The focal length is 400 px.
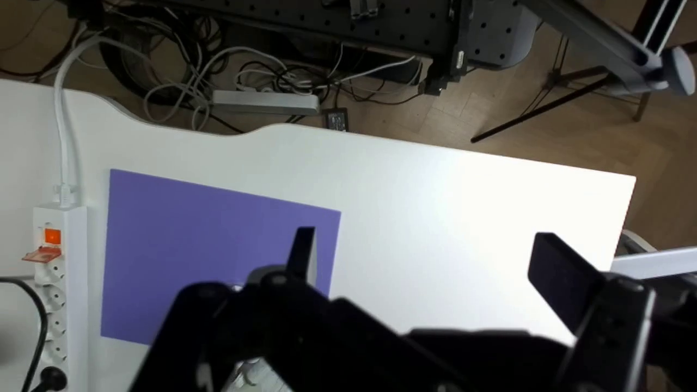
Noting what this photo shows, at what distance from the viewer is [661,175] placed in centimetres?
141.9

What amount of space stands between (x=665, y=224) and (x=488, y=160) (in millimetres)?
1328

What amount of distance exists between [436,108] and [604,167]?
63.4 cm

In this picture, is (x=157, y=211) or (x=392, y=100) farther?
(x=392, y=100)

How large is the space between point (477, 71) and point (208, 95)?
92.0cm

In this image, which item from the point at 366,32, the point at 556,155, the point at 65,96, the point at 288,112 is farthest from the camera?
the point at 556,155

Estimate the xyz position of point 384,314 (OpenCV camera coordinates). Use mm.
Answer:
(48, 169, 580)

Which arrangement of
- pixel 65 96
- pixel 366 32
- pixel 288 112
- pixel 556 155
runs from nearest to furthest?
pixel 366 32 → pixel 65 96 → pixel 288 112 → pixel 556 155

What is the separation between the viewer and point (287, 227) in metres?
0.561

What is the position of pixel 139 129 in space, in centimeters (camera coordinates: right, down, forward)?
(-28.9, -9.4, 54.5)

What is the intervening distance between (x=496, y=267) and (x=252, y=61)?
3.544 feet

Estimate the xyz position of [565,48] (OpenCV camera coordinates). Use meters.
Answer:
(0.723, -0.506, 1.347)

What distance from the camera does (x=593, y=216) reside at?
1.799 ft

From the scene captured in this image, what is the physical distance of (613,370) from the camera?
0.076 meters

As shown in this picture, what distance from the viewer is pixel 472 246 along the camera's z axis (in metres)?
0.558

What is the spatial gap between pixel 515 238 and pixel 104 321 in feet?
2.011

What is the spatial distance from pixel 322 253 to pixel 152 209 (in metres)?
0.247

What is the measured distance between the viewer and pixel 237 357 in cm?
11.4

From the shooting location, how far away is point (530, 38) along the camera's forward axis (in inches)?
19.35

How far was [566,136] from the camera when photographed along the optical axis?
1408mm

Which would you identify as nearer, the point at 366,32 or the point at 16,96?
the point at 366,32

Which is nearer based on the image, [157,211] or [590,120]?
[157,211]

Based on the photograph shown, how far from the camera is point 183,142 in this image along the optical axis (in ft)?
1.791
